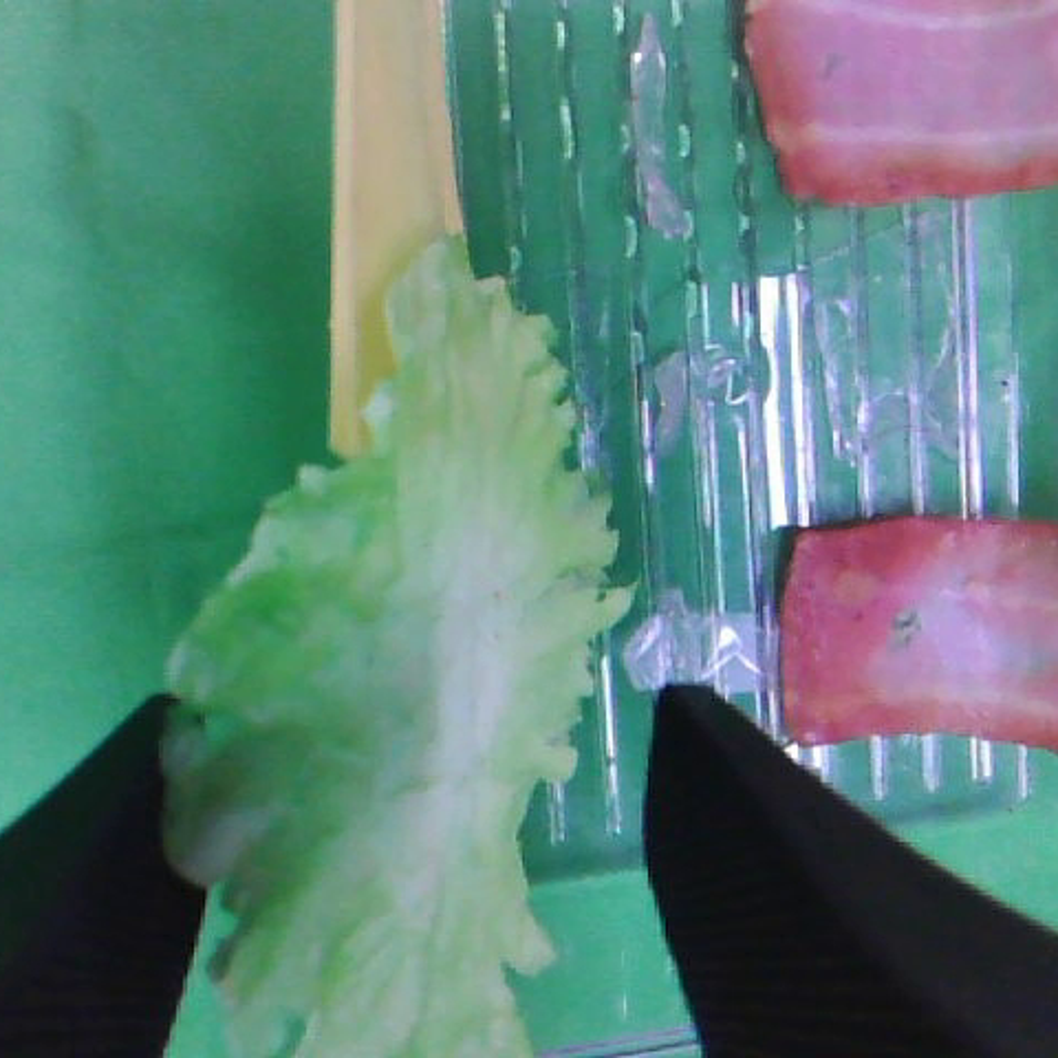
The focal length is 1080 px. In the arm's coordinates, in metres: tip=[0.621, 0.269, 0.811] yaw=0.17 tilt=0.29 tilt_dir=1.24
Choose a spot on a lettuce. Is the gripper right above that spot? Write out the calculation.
Lettuce: pixel (380, 677)
Spot straight below the gripper: (421, 764)
Gap right in the image ~ -0.005 m
Gap up in the image ~ 0.011 m
Image right, in the arm's axes = (cos(yaw), sin(yaw)) = (cos(0.17), sin(0.17)) = (0.986, 0.169)
Image up, in the arm's axes = (-sin(yaw), cos(yaw)) = (-0.169, 0.986)
Move = gap right * image right + gap up * image up = -0.005 * (0.986, 0.169) + 0.011 * (-0.169, 0.986) = (-0.007, 0.010) m
Target = tip + move = (0.621, 0.269) + (-0.007, 0.010) = (0.614, 0.279) m
Length of the move = sqrt((-0.007)**2 + 0.010**2) = 0.012 m
Lined up (within 0.02 m)? 0.012 < 0.02, so yes
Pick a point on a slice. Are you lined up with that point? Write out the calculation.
Slice: pixel (988, 629)
Spot straight below the gripper: (421, 764)
Gap right in the image ~ 0.121 m
Gap up in the image ~ -0.005 m, after correcting for the viewing angle (in raw pixels, the point is above the landing spot)
Image right, in the arm's axes = (cos(yaw), sin(yaw)) = (cos(0.17), sin(0.17)) = (0.986, 0.169)
Image up, in the arm's axes = (-sin(yaw), cos(yaw)) = (-0.169, 0.986)
Move = gap right * image right + gap up * image up = 0.121 * (0.986, 0.169) + (-0.005) * (-0.169, 0.986) = (0.120, 0.016) m
Target = tip + move = (0.621, 0.269) + (0.120, 0.016) = (0.741, 0.285) m
Length of the move = sqrt(0.120**2 + 0.016**2) = 0.121 m
Lined up (within 0.02 m)? 0.121 >= 0.02, so no
